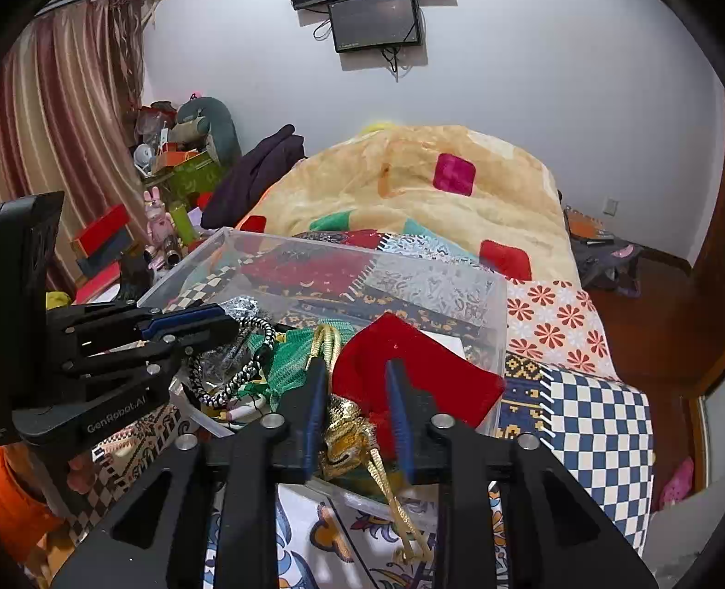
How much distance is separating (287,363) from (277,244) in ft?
0.412

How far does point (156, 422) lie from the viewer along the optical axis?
170 millimetres

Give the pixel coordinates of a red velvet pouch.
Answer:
(408,358)

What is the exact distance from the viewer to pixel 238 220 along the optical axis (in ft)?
2.413

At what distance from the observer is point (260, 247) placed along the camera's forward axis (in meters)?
0.248

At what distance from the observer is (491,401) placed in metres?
0.108

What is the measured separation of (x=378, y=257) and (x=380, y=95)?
1313 millimetres

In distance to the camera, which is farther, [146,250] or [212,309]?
[146,250]

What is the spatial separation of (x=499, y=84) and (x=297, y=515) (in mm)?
1492

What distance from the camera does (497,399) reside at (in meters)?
0.111

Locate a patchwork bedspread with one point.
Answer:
[597, 408]

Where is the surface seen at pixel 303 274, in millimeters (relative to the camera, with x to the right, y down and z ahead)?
(-53, -18, 251)

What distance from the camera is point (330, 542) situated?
0.121 m

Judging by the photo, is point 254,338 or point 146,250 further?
point 146,250

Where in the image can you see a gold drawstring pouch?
(348, 436)

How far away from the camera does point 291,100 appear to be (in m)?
1.245

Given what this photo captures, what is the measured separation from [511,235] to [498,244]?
5.0 cm

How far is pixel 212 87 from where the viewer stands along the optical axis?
1.233 m

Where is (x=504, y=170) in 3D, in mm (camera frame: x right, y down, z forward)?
(310, -269, 522)

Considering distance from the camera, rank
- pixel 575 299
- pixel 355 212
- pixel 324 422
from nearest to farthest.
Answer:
pixel 324 422
pixel 575 299
pixel 355 212
